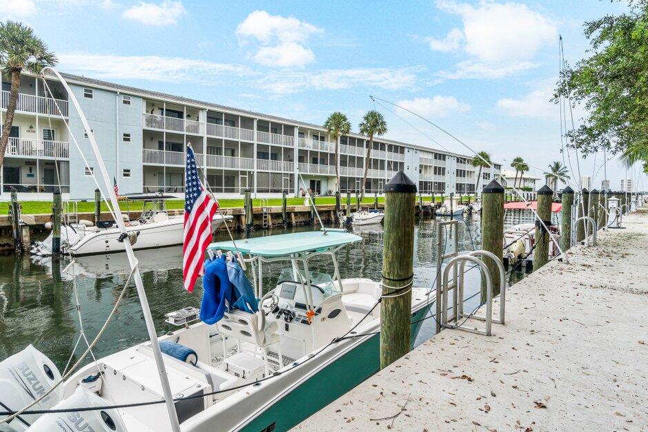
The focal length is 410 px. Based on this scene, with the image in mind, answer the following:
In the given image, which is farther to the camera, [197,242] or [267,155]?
[267,155]

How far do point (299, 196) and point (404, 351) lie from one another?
39897 millimetres

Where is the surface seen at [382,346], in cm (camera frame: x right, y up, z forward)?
(62, -136, 439)

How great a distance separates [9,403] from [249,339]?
2409 millimetres

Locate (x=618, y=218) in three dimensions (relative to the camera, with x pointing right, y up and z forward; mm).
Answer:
(13748, -83, 19402)

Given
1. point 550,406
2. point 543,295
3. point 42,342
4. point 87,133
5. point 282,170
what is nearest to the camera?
point 87,133

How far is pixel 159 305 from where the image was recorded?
11.9m

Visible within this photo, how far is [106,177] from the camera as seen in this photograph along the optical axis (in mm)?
2556

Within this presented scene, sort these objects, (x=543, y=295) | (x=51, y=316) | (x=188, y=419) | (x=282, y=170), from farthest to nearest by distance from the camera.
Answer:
(x=282, y=170)
(x=51, y=316)
(x=543, y=295)
(x=188, y=419)

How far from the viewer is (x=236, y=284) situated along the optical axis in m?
4.89

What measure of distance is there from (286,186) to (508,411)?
131 ft

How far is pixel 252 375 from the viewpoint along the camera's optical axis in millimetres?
5066

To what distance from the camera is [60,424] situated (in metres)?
3.06

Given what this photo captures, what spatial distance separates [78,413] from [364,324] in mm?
4560

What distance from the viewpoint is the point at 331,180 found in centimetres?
5038

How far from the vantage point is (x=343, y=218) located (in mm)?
36615

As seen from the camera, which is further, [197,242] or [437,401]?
[197,242]

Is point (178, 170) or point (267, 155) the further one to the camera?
point (267, 155)

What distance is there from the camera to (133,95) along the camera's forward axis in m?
30.4

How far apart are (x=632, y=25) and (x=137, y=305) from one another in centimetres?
1598

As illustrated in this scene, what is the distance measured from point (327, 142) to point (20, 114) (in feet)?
100

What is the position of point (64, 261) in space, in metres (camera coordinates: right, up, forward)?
(-11.30, -1.97, 17.87)

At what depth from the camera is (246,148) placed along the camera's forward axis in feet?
132
